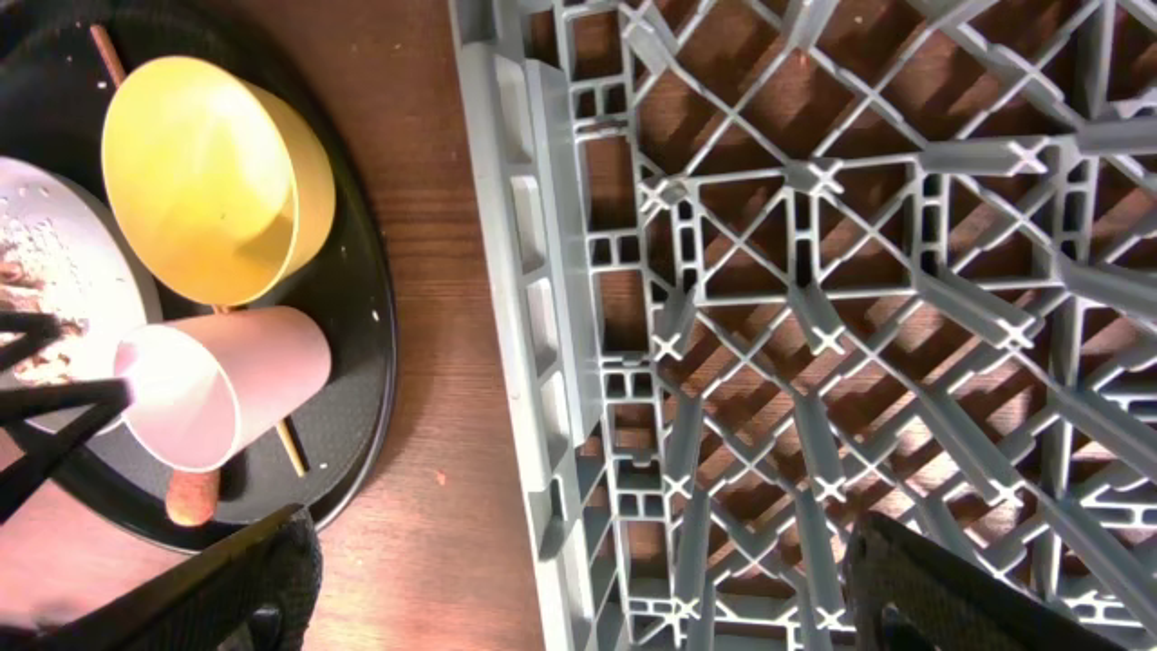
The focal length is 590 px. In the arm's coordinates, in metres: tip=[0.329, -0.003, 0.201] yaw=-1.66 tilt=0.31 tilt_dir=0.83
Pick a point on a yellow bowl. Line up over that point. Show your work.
Yellow bowl: pixel (219, 174)
Where the gripper would land: (672, 311)
Error right in the picture: about -0.268 m
Error up in the picture: about 0.060 m
Picture right, in the arm's axes = (cos(yaw), sin(yaw)) = (cos(-1.66), sin(-1.66)) = (-0.089, -0.996)
Picture up, in the arm's axes = (-sin(yaw), cos(yaw)) = (0.996, -0.089)
Move = error right * picture right + error up * picture up = -0.268 * (-0.089, -0.996) + 0.060 * (0.996, -0.089) = (0.084, 0.262) m
New position = tip + move = (0.329, -0.003) + (0.084, 0.262) = (0.413, 0.259) m
Distance to move = sqrt(0.084^2 + 0.262^2) = 0.275 m
Already lined up (within 0.02 m)? 0.275 >= 0.02, so no
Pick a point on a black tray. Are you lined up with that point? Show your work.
Black tray: pixel (55, 80)
Where the gripper would land: (672, 311)
Error right in the picture: about -0.380 m
Error up in the picture: about 0.116 m
Picture right, in the arm's axes = (cos(yaw), sin(yaw)) = (cos(-1.66), sin(-1.66)) = (-0.089, -0.996)
Picture up, in the arm's axes = (-sin(yaw), cos(yaw)) = (0.996, -0.089)
Move = error right * picture right + error up * picture up = -0.380 * (-0.089, -0.996) + 0.116 * (0.996, -0.089) = (0.149, 0.368) m
New position = tip + move = (0.329, -0.003) + (0.149, 0.368) = (0.478, 0.365) m
Distance to move = sqrt(0.149^2 + 0.368^2) = 0.397 m
Lined up (within 0.02 m)? 0.397 >= 0.02, so no
